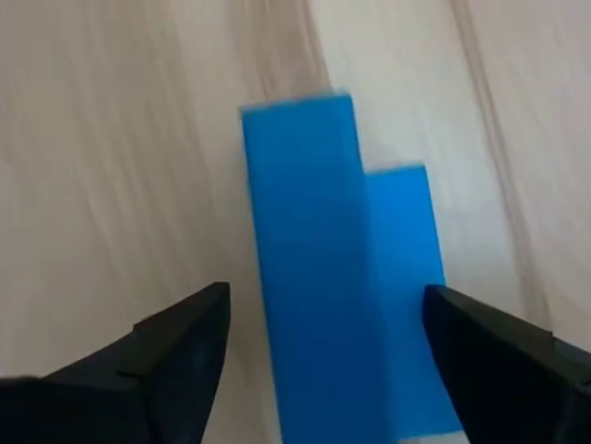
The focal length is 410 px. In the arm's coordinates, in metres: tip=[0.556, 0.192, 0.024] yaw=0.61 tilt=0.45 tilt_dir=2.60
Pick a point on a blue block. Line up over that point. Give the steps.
Blue block: at (301, 144)
Where the gripper would land: (333, 296)
Error right in the picture ≈ -0.007 m
Error up in the picture ≈ 0.038 m
Picture right, in the arm's axes = (cos(yaw), sin(yaw)) = (cos(0.61), sin(0.61)) = (0.820, 0.573)
Picture up, in the arm's axes = (-sin(yaw), cos(yaw)) = (-0.573, 0.820)
Move = error right × picture right + error up × picture up = -0.007 × (0.820, 0.573) + 0.038 × (-0.573, 0.820) = (-0.028, 0.027) m
Goal = tip + move = (0.556, 0.192) + (-0.028, 0.027) = (0.528, 0.219) m
Distance to move = √((-0.028)² + 0.027²) = 0.039 m
Lined up before moving (within 0.02 m)? 0.039 ≥ 0.02, so no
